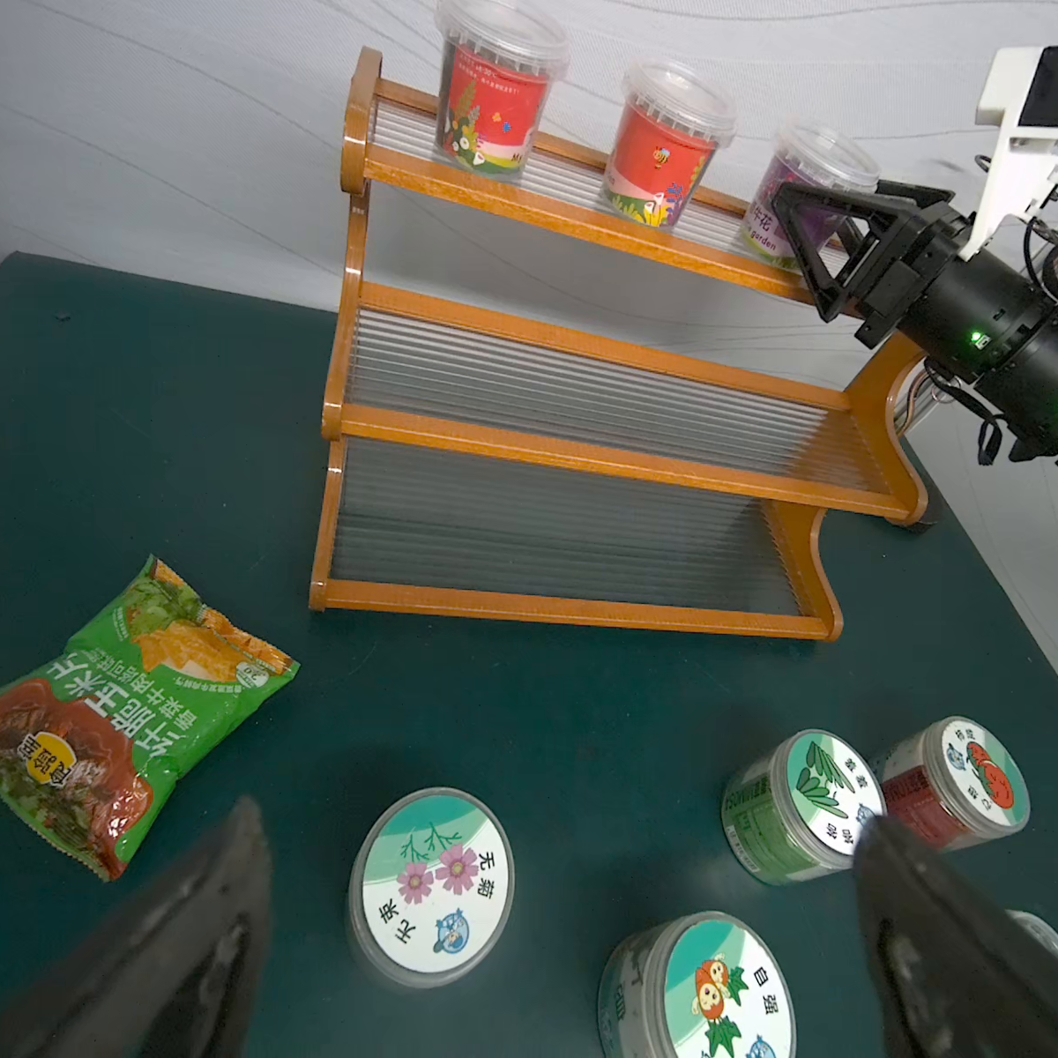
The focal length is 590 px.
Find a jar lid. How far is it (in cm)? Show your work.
Position in the image: (671, 93)
Edge pixels: (629, 69), (734, 129)
Apparent size = √((734 − 629)² + (129 − 69)²) = 121 px
Actual size ≈ 6.6 cm
Distance = focal length × actual size ÷ apparent size = 590 × 6.6 ÷ 121 = 32.2 cm
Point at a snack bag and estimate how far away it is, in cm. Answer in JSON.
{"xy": [83, 740], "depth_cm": 32.6}
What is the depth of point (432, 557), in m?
0.512
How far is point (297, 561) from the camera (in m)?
0.475
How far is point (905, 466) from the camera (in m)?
0.525
